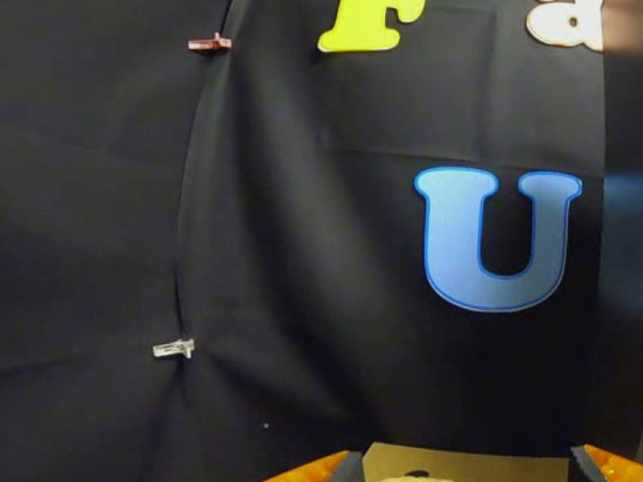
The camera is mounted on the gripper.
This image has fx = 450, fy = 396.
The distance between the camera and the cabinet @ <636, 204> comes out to 0.388 metres.
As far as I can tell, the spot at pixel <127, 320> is 0.747 metres from the camera.
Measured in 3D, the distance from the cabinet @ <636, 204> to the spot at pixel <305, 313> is 0.653 metres.
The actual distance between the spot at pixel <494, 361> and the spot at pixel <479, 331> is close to 0.076 metres.
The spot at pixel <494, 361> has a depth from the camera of 0.765 metres.
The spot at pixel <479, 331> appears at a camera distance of 0.776 metres.
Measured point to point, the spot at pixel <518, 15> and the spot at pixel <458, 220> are 0.529 metres apart.
